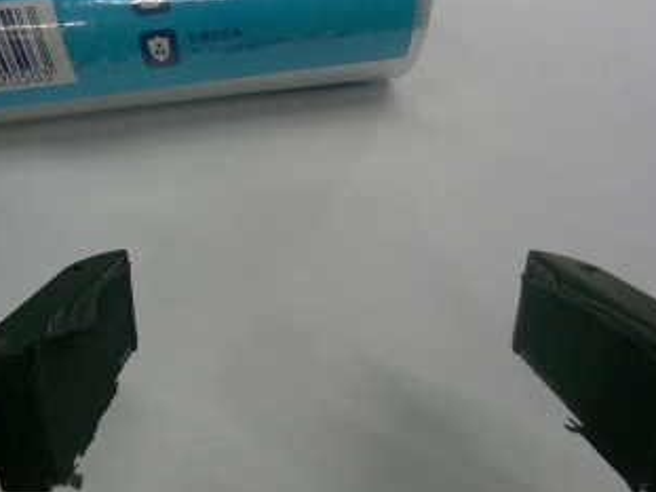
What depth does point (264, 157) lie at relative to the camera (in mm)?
169

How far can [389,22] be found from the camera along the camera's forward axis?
0.523 feet

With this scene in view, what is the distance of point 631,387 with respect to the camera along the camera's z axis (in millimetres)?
71

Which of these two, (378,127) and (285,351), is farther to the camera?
(378,127)

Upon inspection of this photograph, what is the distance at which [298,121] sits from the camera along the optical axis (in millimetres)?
181

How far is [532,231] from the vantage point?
0.165 meters

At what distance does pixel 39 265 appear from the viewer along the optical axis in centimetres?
13.3

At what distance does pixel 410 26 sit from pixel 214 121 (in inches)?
3.11

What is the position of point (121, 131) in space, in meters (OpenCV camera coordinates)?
(-0.078, -0.043, 0.167)

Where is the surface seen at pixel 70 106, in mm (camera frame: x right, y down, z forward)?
(-89, -48, 151)

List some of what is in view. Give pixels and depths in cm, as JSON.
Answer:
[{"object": "blue cylinder", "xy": [131, 47], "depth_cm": 14.1}]

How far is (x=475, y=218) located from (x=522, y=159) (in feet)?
0.129

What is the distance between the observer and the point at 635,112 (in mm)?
211

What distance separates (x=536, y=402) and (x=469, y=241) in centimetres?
5.3

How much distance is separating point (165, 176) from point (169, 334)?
0.060 m

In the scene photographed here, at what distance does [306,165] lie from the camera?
169 mm

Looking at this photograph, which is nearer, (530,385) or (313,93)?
(530,385)

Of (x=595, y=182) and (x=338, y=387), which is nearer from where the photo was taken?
(x=338, y=387)
